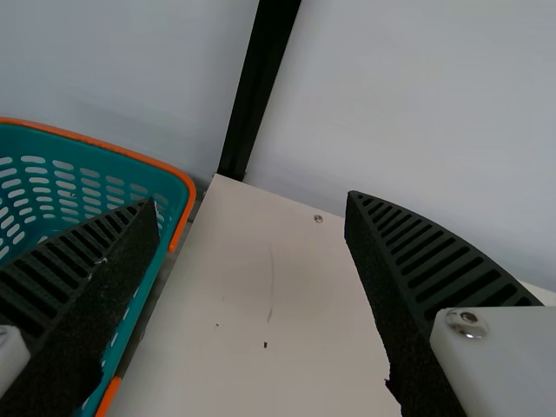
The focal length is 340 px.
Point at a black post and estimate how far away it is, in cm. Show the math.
Position in the image: (260, 77)
Opposite edges: (239, 81), (271, 91)
Span in the image = √((271 - 239)² + (91 - 81)²) = 34 px
Actual span ≈ 4.3 cm
Distance from the camera = focal length × actual span / span in the image = 340 × 4.3 / 34 = 43.0 cm
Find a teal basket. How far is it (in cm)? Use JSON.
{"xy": [109, 149], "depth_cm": 46.8}
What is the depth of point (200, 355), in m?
0.373
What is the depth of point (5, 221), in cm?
47.5
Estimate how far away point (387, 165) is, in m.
0.546
